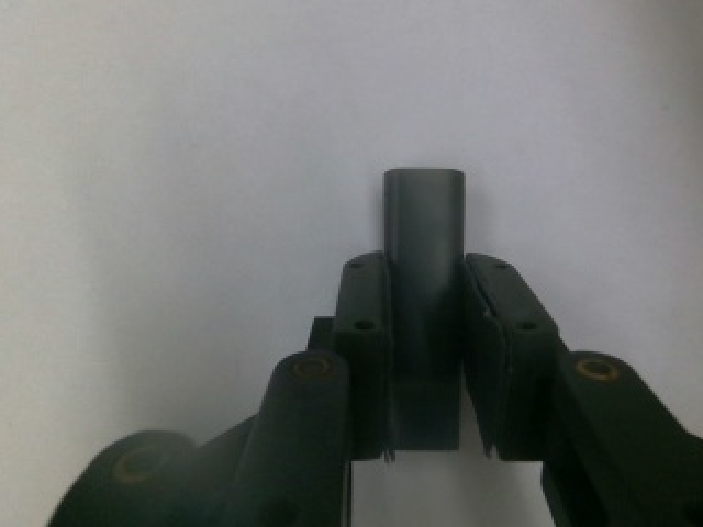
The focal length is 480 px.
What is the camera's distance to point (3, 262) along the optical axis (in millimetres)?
125

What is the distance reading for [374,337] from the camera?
0.07 metres

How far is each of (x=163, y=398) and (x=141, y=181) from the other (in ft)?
0.18

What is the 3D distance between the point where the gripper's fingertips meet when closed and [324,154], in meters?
0.04

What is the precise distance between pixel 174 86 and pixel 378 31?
5.5 cm

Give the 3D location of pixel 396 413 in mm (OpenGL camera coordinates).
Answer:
(8, -27, -85)

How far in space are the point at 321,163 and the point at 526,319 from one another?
6.9 cm

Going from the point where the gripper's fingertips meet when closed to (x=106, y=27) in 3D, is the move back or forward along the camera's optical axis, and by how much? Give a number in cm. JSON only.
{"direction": "forward", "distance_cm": 1.9}

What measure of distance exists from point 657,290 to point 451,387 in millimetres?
61

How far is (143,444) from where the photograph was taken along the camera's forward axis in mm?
62

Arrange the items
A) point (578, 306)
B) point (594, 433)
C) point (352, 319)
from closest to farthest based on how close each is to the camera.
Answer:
point (594, 433) → point (352, 319) → point (578, 306)

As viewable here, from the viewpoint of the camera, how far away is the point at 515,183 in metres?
0.12

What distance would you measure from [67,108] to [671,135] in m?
0.15

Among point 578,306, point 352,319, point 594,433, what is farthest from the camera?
point 578,306

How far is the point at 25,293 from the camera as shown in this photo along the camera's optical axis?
0.12m

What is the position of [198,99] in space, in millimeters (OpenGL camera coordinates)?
(-39, 42, -125)

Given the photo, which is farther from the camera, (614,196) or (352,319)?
(614,196)

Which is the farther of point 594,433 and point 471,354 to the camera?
point 471,354

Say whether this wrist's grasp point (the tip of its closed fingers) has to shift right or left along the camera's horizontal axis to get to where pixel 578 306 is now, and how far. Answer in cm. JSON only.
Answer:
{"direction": "right", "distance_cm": 3.8}

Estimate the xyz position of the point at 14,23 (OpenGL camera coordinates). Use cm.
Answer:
(-9.0, 6.5, -13.3)

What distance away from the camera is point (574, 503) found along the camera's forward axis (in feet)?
0.20

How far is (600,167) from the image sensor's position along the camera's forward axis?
11.3 cm

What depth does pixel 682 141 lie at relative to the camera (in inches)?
4.39

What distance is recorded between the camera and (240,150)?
0.12 meters

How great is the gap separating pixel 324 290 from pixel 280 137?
41 mm

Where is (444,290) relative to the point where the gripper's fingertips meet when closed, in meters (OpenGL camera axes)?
(0.001, 0.001, 0.026)

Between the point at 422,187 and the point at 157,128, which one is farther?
the point at 157,128
